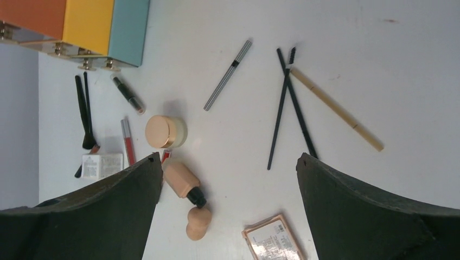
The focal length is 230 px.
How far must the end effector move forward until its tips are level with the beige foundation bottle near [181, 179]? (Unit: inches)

3.7 in

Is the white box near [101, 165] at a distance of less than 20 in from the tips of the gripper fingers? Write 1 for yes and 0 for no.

1

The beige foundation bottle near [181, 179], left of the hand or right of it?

Left

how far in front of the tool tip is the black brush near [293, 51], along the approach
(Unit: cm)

20.0 cm

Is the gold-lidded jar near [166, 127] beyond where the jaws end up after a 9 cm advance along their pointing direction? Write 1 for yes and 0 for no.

1

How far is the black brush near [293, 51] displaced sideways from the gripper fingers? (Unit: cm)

8.5 cm right

